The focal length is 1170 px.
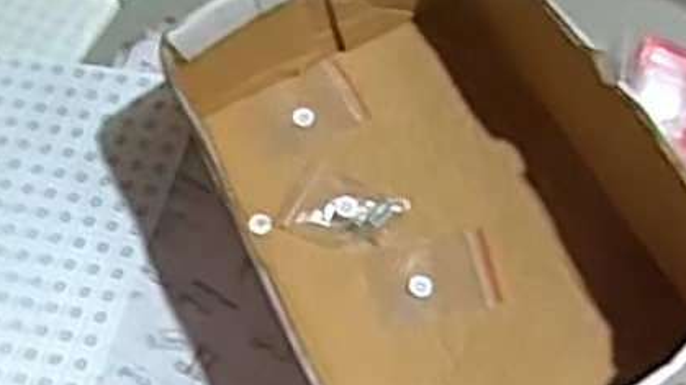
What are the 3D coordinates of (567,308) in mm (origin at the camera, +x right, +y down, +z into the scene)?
(97, 50, 501)

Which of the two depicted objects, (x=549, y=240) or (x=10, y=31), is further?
(x=10, y=31)

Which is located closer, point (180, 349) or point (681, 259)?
point (681, 259)

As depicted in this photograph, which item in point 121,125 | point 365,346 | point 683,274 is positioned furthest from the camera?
point 121,125

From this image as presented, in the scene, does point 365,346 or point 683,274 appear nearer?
point 683,274

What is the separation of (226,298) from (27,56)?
17.5 centimetres

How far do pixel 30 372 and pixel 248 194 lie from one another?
0.123 m

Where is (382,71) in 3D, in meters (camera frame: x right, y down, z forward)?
(0.019, -0.059, 0.570)

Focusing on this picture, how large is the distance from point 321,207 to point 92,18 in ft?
0.579

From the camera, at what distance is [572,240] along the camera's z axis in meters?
0.516

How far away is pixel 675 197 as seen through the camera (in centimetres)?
46.0

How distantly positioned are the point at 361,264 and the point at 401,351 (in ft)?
0.149

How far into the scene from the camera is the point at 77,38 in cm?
60.7

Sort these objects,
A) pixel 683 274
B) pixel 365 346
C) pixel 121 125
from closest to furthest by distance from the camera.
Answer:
pixel 683 274, pixel 365 346, pixel 121 125

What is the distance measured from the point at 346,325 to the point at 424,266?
0.045 meters

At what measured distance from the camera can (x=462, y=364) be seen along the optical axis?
49.5 centimetres

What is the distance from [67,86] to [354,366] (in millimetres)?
210

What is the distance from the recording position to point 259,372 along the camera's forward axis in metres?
0.501

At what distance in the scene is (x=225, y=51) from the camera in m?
0.556

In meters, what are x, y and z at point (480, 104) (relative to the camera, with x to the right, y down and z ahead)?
(0.066, -0.042, 0.556)

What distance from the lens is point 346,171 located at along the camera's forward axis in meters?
0.548

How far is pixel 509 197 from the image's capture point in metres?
0.533

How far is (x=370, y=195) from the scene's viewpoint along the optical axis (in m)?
0.538
